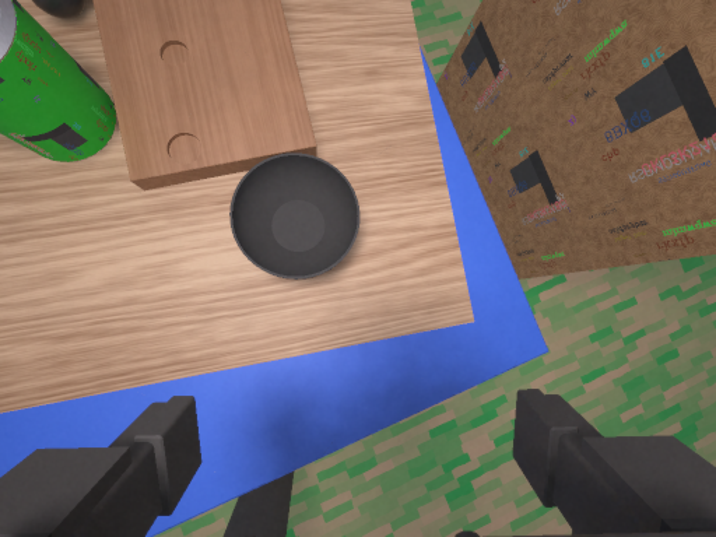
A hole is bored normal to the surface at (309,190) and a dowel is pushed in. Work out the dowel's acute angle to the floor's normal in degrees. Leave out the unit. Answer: 37
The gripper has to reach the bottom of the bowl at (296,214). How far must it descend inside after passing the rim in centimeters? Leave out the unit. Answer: 3.8
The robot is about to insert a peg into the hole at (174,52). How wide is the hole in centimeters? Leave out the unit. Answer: 2.2
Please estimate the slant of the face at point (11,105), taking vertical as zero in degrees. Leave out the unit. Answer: 0
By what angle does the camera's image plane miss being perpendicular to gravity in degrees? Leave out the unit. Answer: 9
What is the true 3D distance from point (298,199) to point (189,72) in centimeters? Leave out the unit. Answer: 13.2
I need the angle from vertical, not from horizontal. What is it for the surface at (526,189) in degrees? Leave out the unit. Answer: 0
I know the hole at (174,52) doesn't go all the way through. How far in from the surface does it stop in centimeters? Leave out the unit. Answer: 0.5
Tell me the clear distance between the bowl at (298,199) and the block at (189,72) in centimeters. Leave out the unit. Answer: 1.1
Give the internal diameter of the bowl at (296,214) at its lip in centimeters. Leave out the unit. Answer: 9.4
